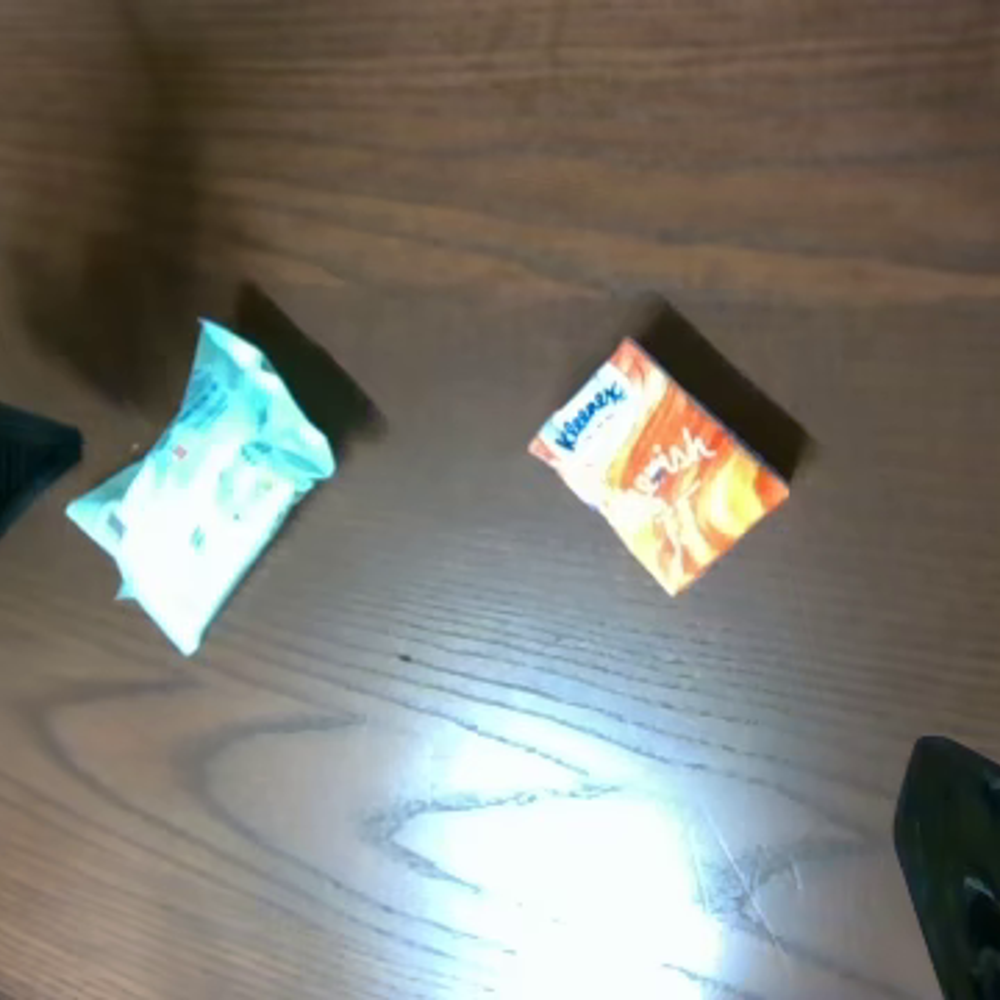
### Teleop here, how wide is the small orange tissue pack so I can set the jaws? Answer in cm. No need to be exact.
5 cm

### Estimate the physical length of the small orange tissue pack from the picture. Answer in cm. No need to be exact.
7 cm

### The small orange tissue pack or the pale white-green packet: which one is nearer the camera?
the small orange tissue pack

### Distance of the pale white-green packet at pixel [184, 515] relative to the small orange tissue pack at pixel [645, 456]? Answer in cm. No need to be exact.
19 cm

